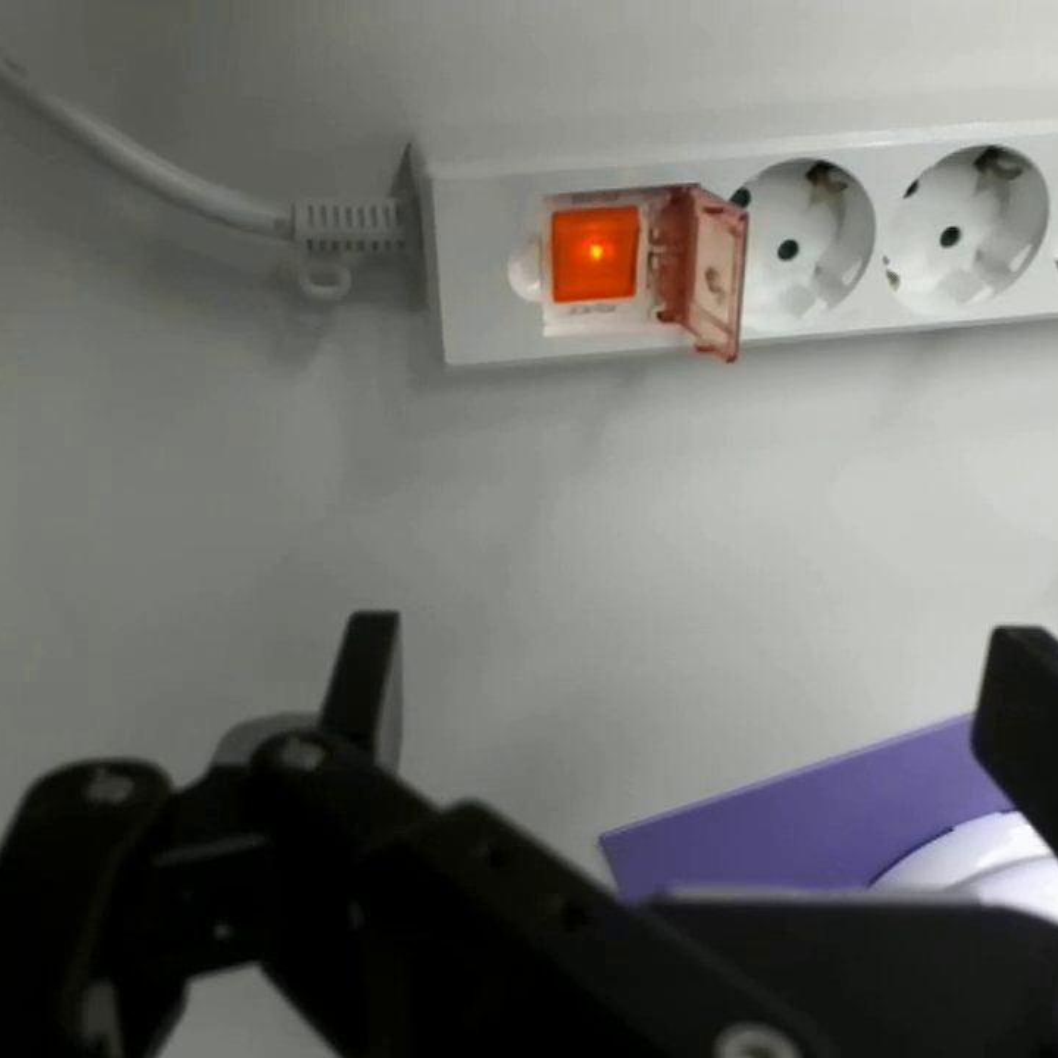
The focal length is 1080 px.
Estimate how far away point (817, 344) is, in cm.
31.6
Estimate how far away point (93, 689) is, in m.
0.348
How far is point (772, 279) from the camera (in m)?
0.275
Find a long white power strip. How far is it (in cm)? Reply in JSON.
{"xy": [988, 222], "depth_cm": 27.6}
